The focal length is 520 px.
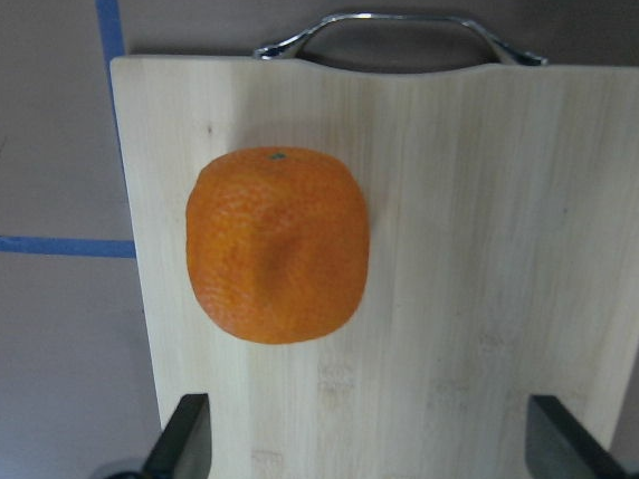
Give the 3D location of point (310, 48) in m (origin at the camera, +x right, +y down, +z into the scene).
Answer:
(-0.004, -0.081, 0.219)

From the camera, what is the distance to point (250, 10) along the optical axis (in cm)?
21.8

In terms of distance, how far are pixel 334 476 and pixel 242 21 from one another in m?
0.246

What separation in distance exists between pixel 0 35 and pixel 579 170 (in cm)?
26.4

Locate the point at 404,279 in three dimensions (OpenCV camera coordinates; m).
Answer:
(0.040, 0.019, 0.244)

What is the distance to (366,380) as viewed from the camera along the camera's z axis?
269 millimetres

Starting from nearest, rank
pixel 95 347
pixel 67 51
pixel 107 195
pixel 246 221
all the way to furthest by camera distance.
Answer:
1. pixel 246 221
2. pixel 67 51
3. pixel 107 195
4. pixel 95 347

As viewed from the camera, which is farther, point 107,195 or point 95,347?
point 95,347

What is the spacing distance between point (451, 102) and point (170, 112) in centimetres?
12.1

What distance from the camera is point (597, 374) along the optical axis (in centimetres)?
25.1

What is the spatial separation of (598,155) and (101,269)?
0.247 meters

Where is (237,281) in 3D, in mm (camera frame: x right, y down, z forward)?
(-28, 14, 175)

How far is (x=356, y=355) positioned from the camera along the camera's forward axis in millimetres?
264

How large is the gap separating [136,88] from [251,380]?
158mm

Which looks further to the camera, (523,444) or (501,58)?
(523,444)

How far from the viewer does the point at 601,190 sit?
21.7cm

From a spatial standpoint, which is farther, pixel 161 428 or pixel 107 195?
pixel 161 428

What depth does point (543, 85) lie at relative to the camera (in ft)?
0.674

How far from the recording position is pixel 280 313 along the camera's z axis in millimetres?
178

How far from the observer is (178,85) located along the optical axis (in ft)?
0.733

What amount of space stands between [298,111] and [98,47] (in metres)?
0.097

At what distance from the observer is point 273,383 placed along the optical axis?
0.913 ft

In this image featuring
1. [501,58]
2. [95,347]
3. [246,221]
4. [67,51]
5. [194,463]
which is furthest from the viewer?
[95,347]
